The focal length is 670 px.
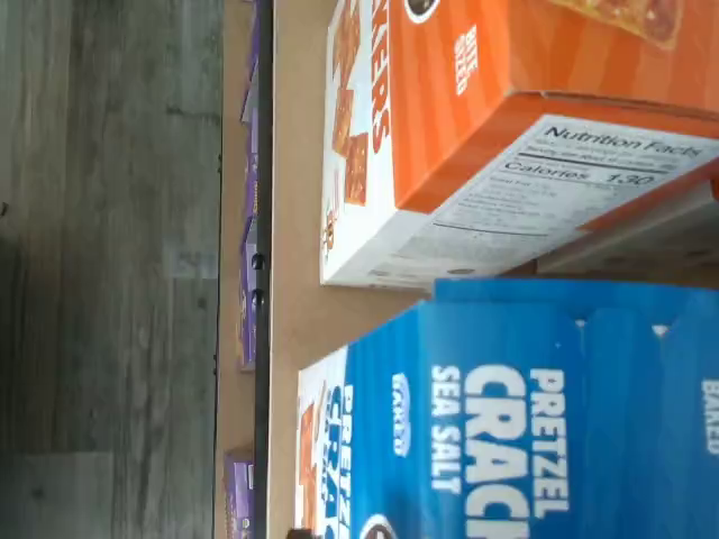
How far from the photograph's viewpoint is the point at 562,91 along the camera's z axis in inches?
5.30

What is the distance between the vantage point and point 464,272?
28.9 centimetres

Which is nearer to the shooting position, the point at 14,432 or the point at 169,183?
the point at 14,432

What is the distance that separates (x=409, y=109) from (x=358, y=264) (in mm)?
98

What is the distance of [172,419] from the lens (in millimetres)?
985

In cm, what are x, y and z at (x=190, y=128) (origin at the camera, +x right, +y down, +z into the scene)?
(-28.4, -24.4, 108.3)

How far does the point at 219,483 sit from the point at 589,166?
851 mm

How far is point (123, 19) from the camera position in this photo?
1.094 metres

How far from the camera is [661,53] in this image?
14.1 centimetres

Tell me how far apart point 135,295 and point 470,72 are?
36.83 inches

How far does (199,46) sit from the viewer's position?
1.115 metres

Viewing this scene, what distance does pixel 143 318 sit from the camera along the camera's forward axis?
1.005m

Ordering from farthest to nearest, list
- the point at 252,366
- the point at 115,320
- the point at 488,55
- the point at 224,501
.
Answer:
the point at 115,320 > the point at 224,501 > the point at 252,366 > the point at 488,55

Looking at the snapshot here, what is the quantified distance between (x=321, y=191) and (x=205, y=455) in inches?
29.08

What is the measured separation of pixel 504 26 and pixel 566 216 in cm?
8.4

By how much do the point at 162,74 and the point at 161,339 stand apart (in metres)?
0.426

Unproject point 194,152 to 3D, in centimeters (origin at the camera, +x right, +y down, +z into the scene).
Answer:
(-27.6, -20.5, 107.7)

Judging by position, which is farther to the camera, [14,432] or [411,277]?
[14,432]

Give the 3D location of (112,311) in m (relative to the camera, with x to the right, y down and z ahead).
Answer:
(-0.375, 0.044, 0.997)

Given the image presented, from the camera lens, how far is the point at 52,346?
0.968 metres

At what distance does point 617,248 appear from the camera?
314 mm

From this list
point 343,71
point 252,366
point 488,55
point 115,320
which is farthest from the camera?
point 115,320

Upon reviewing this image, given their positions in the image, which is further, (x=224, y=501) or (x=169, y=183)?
(x=169, y=183)
